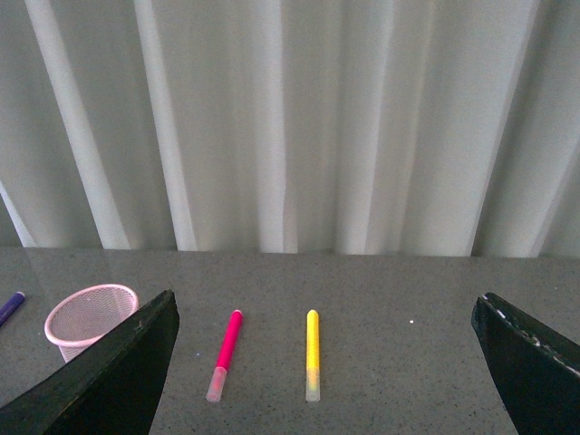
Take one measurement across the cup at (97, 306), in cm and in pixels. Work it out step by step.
Actual size: about 8.6 cm
Endpoints: (51, 342), (125, 286)
Apparent size = sqrt((125 - 51)^2 + (342 - 286)^2) = 93 px
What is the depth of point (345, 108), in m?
0.562
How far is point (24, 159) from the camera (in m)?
0.603
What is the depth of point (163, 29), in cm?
47.0
